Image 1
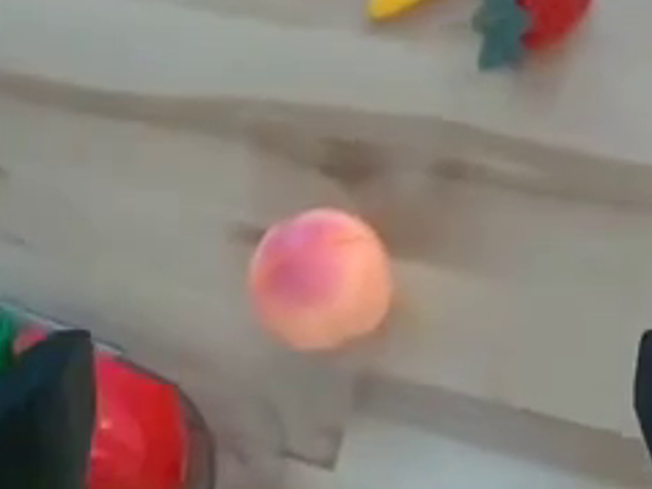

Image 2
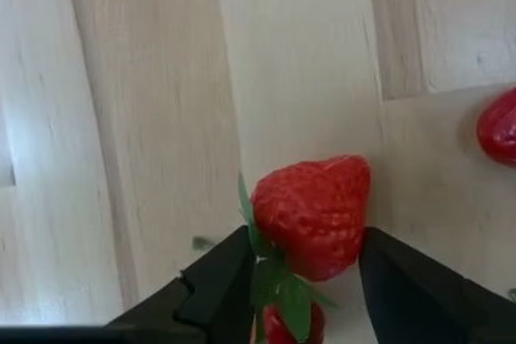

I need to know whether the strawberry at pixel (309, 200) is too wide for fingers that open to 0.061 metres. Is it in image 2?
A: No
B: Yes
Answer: A
